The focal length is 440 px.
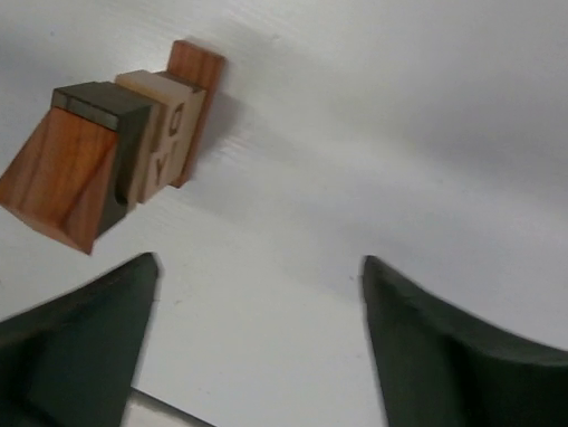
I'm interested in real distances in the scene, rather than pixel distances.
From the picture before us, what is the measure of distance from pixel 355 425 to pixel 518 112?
0.271 metres

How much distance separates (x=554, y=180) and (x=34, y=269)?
0.386 metres

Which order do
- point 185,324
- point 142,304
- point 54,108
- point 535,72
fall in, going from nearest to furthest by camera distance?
point 142,304, point 54,108, point 535,72, point 185,324

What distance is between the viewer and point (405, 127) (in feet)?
0.880

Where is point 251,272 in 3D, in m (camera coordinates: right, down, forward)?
(-0.024, 0.043, 0.324)

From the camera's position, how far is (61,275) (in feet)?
1.155

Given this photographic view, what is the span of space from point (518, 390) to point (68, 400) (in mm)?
82

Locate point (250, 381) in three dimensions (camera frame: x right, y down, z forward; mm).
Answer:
(-28, 140, 365)

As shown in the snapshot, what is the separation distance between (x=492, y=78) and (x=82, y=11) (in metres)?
0.252

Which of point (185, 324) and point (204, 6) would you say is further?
point (185, 324)

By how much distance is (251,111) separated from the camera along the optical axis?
0.913 ft

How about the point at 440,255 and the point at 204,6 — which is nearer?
the point at 204,6

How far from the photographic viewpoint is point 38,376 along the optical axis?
0.252 feet

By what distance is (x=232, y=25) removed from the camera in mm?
260

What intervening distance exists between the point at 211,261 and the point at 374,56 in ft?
0.590

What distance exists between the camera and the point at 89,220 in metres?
0.174

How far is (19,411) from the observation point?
71mm

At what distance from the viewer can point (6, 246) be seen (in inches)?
13.75

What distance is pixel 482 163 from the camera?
27.0cm

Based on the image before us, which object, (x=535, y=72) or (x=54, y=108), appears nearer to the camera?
(x=54, y=108)

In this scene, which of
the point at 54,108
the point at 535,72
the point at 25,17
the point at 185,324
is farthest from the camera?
the point at 185,324

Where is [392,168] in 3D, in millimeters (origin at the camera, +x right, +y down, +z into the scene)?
(68, -29, 279)

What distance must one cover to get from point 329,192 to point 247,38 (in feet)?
0.359
